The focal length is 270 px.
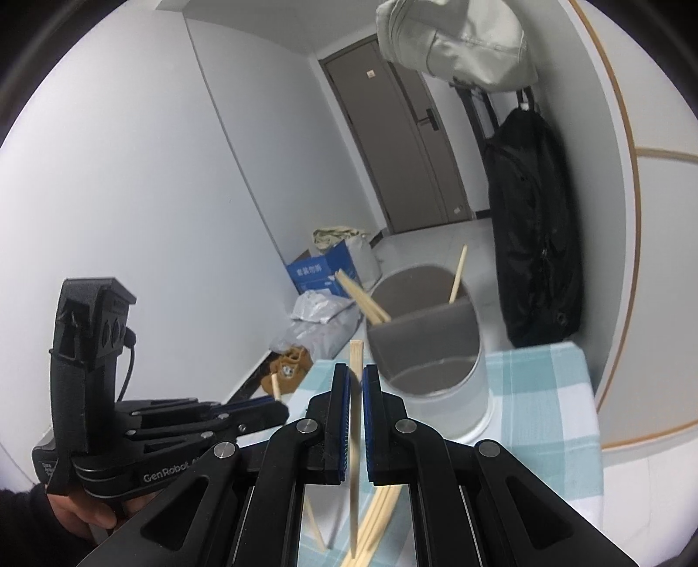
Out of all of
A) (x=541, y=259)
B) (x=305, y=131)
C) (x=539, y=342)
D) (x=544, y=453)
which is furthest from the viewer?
(x=305, y=131)

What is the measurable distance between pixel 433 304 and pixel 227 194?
1.285 meters

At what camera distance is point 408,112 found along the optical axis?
189.8cm

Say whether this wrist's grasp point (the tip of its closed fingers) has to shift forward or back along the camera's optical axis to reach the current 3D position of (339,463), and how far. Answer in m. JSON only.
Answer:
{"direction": "back", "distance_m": 0.061}

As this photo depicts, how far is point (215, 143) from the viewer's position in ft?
3.564

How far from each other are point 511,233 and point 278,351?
3.871 ft

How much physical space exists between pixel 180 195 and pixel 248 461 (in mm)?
1272

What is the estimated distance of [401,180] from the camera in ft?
7.639

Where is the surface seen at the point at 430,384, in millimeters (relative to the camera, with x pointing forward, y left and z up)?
(233, -67, -74)

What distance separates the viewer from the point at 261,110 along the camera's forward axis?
136.3 cm

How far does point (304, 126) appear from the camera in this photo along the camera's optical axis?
1747 mm

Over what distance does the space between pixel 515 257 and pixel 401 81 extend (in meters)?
2.303

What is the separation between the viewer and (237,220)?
1.223 m

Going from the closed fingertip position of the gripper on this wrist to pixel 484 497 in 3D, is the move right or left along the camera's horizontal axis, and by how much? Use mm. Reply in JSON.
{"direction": "right", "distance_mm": 32}

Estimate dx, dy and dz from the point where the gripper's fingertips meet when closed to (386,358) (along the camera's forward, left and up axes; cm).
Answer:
(13.4, -2.7, -1.8)

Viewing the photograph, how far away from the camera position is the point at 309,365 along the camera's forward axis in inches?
45.54

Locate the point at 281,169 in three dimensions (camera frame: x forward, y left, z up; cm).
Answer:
(152.1, 48.8, 85.6)

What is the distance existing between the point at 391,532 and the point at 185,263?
1168 millimetres

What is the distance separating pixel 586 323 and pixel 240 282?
4.330ft

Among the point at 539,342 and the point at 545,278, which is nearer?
the point at 545,278

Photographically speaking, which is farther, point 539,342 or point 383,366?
point 539,342

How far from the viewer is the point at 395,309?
0.284 m

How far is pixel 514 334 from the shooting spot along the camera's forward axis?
18.58 inches

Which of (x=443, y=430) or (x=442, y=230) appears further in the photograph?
(x=442, y=230)

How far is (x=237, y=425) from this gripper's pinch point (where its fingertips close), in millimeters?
81

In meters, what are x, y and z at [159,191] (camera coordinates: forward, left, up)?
(0.848, 0.851, 0.480)

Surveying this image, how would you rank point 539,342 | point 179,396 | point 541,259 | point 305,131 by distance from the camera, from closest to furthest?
point 541,259, point 539,342, point 179,396, point 305,131
